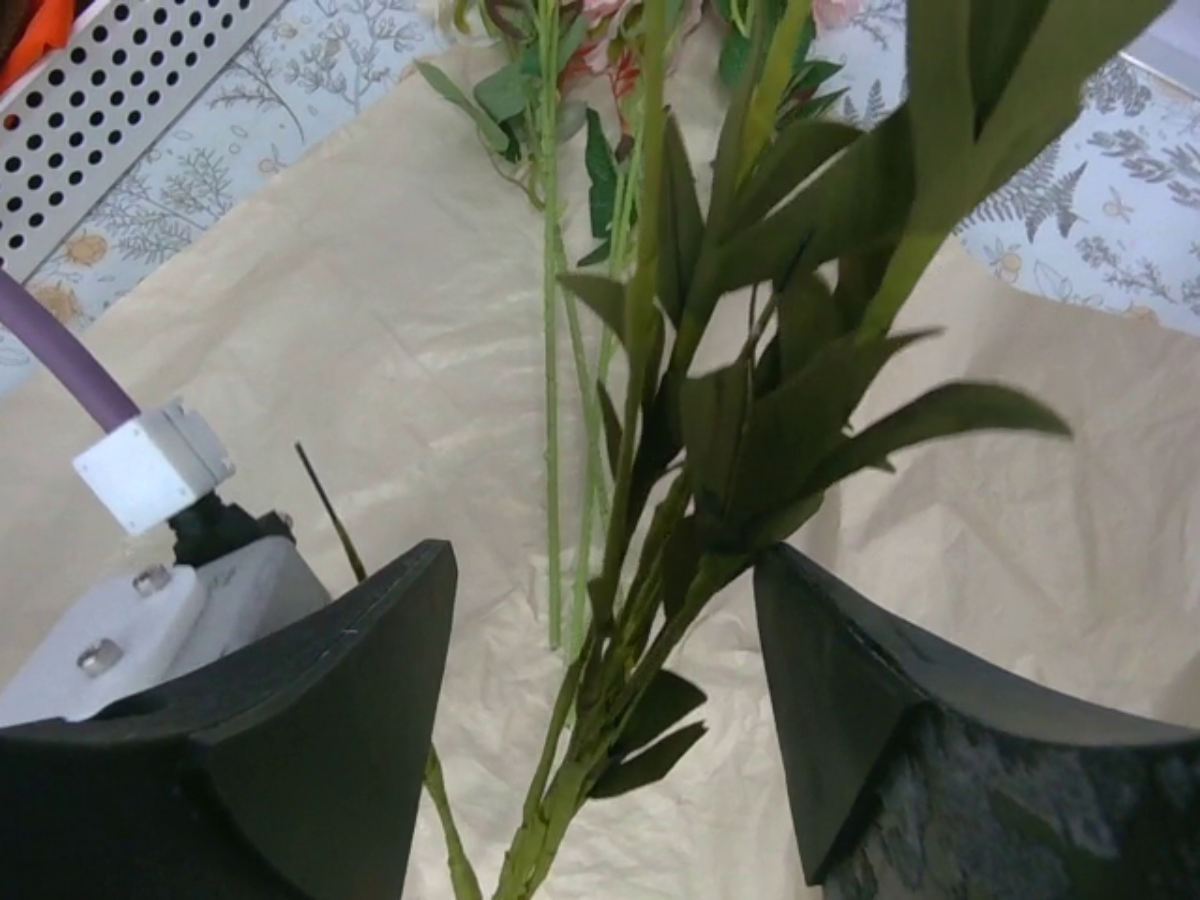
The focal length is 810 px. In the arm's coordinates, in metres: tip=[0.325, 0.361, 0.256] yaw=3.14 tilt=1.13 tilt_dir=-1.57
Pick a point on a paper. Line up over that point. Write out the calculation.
Paper: pixel (1148, 561)
Spot straight below the gripper: (617, 627)
Gap right in the picture: about 0.178 m
Gap up in the picture: about 0.013 m
Picture right, in the arm's axes = (cos(yaw), sin(yaw)) = (cos(3.14), sin(3.14)) = (-1.000, 0.002)
Picture up, in the arm's axes = (-sin(yaw), cos(yaw)) = (-0.002, -1.000)
Move = gap right * picture right + gap up * picture up = 0.178 * (-1.000, 0.002) + 0.013 * (-0.002, -1.000) = (-0.178, -0.013) m
Goal = tip + move = (0.325, 0.361) + (-0.178, -0.013) = (0.147, 0.348) m
Distance to move = sqrt((-0.178)^2 + (-0.013)^2) = 0.178 m
Lined up before the move (within 0.02 m)? 0.178 >= 0.02, so no
